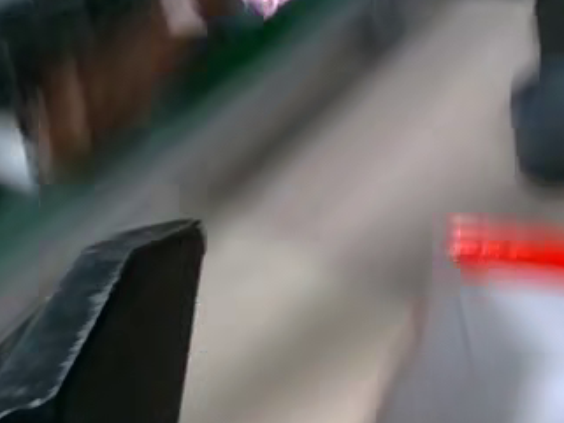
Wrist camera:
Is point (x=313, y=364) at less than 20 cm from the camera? No
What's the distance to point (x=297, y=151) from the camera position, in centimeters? Estimated at 58.8 cm.
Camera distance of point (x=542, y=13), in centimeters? 49.1 cm.
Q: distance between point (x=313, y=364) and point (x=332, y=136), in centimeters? Estimated: 24.5 cm.
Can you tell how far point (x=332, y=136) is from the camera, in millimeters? Approximately 589 mm.
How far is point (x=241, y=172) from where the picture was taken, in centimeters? Maybe 58.8 cm.
